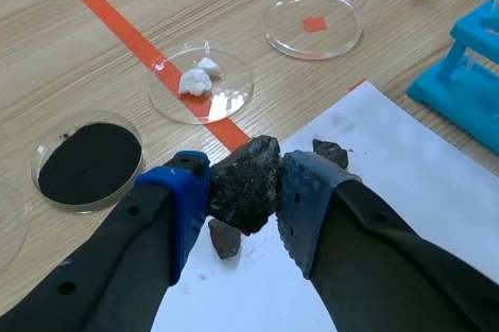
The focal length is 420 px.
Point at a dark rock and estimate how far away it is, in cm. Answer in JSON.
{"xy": [246, 179], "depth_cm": 14.8}
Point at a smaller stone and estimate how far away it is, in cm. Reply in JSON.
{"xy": [225, 236], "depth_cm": 26.7}
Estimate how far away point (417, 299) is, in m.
0.081
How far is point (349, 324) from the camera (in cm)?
10.7
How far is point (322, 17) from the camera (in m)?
0.394
